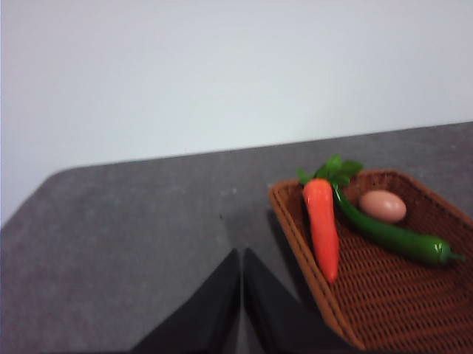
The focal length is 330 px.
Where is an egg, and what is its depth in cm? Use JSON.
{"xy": [382, 206], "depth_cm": 42.9}
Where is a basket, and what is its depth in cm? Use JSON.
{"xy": [384, 296], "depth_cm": 34.0}
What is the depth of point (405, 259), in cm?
38.2
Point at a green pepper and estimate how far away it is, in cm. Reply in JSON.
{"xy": [392, 236], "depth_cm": 38.4}
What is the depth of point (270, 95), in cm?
72.1
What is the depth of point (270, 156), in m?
0.718
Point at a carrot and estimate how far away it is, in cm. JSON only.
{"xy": [323, 225], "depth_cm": 38.9}
